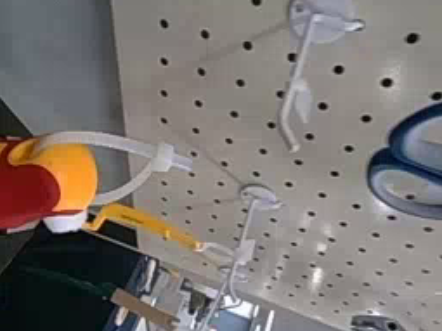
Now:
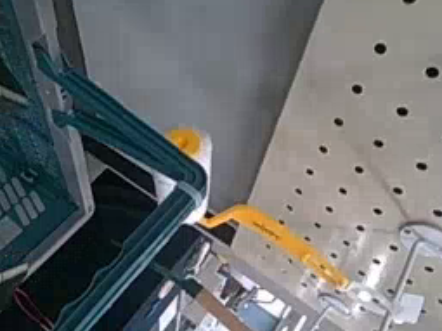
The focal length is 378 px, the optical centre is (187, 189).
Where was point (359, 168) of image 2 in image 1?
[193, 153]
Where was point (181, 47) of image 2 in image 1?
[40, 86]
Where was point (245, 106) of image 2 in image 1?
[106, 124]
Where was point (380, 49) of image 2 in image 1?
[163, 62]
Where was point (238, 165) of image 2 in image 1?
[121, 175]
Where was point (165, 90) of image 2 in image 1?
[42, 124]
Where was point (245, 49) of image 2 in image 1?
[87, 78]
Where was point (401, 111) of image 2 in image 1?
[197, 104]
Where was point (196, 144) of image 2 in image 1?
[54, 162]
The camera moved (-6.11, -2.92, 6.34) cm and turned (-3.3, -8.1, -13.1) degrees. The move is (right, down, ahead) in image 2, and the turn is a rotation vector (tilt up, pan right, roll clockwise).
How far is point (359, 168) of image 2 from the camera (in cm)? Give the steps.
In image 1: (193, 153)
Lens distortion: small
Corrected for the turn = (193, 153) rotated by (3.3, 8.1, 13.1) degrees = (257, 139)
Parallax in x = 257 - 359 = -102 px
Pixels from centre = 257 - 187 = 70 px
Depth = (focal length * move right - pixels from centre * move ahead) / parallax = (378 * (-6.11) - 70 * 6.34) / (-102) = (-2309.58 - 443.8) / (-102) = -2753.38 / (-102) = 27.0 cm
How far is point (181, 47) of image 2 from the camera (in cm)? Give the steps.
In image 1: (40, 86)
Lens distortion: small
Corrected for the turn = (40, 86) rotated by (3.3, 8.1, 13.1) degrees = (125, 43)
Parallax in x = 125 - 181 = -56 px
Pixels from centre = 125 - 187 = -62 px
Depth = (focal length * move right - pixels from centre * move ahead) / parallax = (378 * (-6.11) - (-62) * 6.34) / (-56) = (-2309.58 - (-393.08)) / (-56) = -1916.5 / (-56) = 34.2 cm
